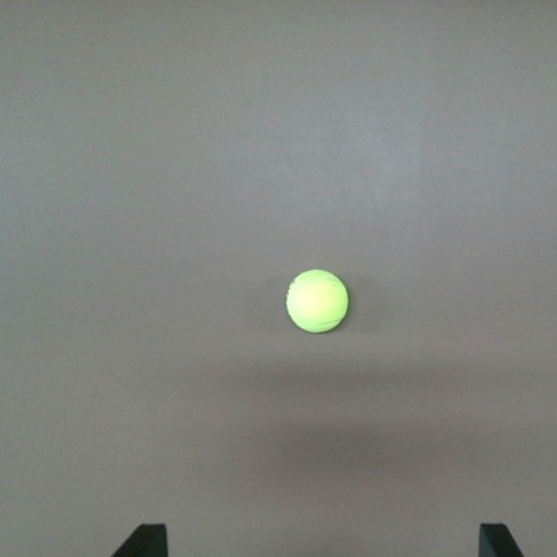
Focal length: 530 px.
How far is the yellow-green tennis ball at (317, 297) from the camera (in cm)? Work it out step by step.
Physical span ≈ 6.7 cm
Edge pixels: (317, 270), (317, 332)
Span in pixels = 332 − 270 = 62 px
Depth = focal length × physical span / span in pixels = 530 × 6.7 / 62 = 57.3 cm
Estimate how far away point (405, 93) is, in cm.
55.6
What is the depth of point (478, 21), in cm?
54.1
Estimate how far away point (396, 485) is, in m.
0.631
